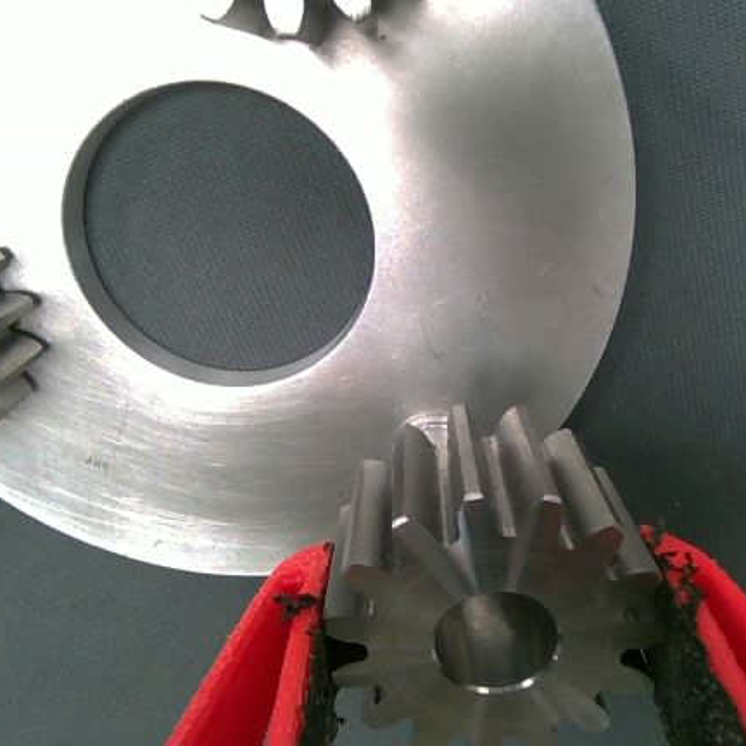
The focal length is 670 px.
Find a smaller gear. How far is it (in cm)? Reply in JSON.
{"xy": [489, 601], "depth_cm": 8.4}
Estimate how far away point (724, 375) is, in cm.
13.3
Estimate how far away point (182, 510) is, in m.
0.132
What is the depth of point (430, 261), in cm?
11.4
